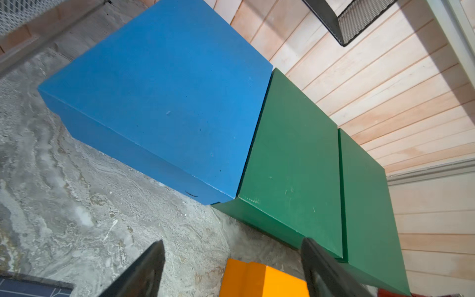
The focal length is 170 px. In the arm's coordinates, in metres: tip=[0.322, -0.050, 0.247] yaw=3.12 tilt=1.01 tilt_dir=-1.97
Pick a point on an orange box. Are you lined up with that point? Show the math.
Orange box: pixel (253, 280)
Going straight down, the gripper lands at: (180, 240)
Gap right in the image ~ 0.116 m
Gap up in the image ~ -0.051 m
Image right, in the arm's axes = (cos(yaw), sin(yaw)) = (cos(3.12), sin(3.12)) = (-1.000, 0.022)
Image up, in the arm's axes = (-sin(yaw), cos(yaw)) = (-0.022, -1.000)
Move = gap right * image right + gap up * image up = 0.116 * (-1.000, 0.022) + (-0.051) * (-0.022, -1.000) = (-0.115, 0.054) m
New position = tip + move = (0.322, -0.050) + (-0.115, 0.054) = (0.207, 0.004) m
Distance to move = sqrt((-0.115)**2 + 0.054**2) = 0.127 m
Lined up (within 0.02 m)? 0.127 >= 0.02, so no
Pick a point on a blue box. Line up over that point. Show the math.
Blue box: pixel (159, 97)
Going straight down, the gripper lands at: (180, 240)
Gap right in the image ~ -0.053 m
Gap up in the image ~ 0.166 m
Image right, in the arm's axes = (cos(yaw), sin(yaw)) = (cos(3.12), sin(3.12)) = (-1.000, 0.022)
Image up, in the arm's axes = (-sin(yaw), cos(yaw)) = (-0.022, -1.000)
Move = gap right * image right + gap up * image up = -0.053 * (-1.000, 0.022) + 0.166 * (-0.022, -1.000) = (0.049, -0.167) m
New position = tip + move = (0.322, -0.050) + (0.049, -0.167) = (0.371, -0.217) m
Distance to move = sqrt(0.049**2 + (-0.167)**2) = 0.174 m
Lined up before moving (within 0.02 m)? 0.174 >= 0.02, so no
